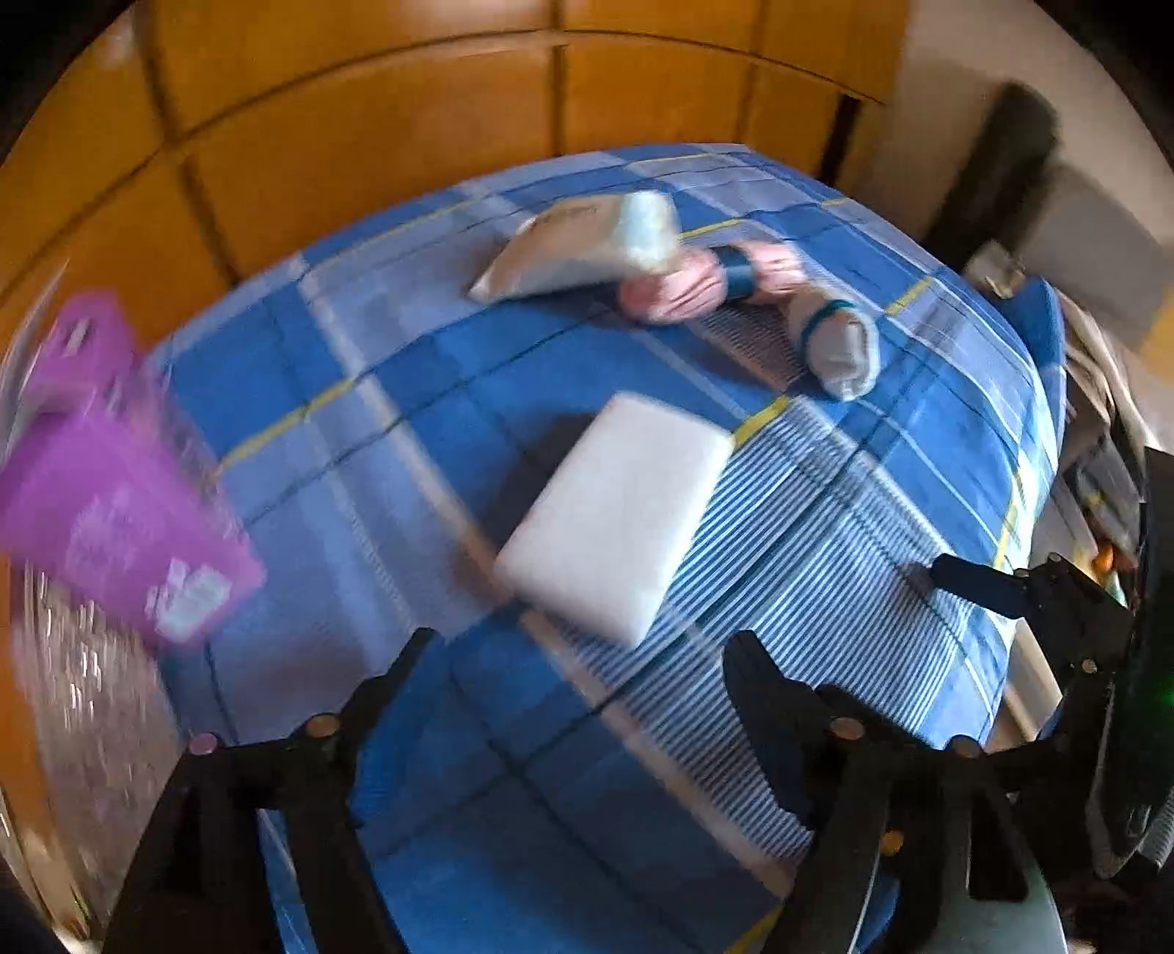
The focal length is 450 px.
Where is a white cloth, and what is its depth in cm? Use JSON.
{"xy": [596, 551], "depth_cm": 15.3}
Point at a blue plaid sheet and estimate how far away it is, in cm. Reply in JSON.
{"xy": [572, 793], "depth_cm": 12.6}
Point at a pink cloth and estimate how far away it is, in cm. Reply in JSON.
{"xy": [690, 289], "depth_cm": 22.1}
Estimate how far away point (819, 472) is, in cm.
19.3
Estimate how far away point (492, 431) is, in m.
0.200
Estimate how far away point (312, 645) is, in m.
0.147
